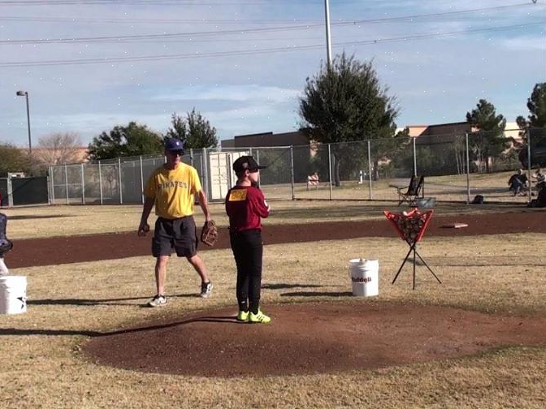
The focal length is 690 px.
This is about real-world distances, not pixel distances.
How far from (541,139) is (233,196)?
2782 cm

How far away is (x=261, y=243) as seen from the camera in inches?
271

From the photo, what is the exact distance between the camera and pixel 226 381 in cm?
514

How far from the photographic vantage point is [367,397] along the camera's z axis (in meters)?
4.63

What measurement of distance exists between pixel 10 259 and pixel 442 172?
2153 cm

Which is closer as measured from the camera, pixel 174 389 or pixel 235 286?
pixel 174 389

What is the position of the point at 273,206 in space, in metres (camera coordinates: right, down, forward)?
(0.02, 0.08, 28.12)

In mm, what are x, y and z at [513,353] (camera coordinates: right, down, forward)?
(1929, 1198, 5504)

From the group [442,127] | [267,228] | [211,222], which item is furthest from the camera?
[442,127]

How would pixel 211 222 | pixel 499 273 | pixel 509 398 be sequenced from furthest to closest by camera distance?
pixel 499 273 → pixel 211 222 → pixel 509 398

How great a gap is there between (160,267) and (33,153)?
78.0 m

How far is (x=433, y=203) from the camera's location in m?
20.4

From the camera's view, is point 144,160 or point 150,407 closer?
point 150,407

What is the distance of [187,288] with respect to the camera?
916 cm

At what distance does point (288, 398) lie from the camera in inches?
185

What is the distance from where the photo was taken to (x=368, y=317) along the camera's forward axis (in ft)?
22.9

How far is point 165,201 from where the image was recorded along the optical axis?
7967 mm

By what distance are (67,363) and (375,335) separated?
2672 mm

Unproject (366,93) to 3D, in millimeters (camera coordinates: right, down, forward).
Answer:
(5890, -6963, 43357)

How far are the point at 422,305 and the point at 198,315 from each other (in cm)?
243

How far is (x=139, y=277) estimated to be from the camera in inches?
411

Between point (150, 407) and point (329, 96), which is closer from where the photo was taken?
point (150, 407)

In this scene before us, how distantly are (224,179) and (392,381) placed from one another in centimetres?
2857
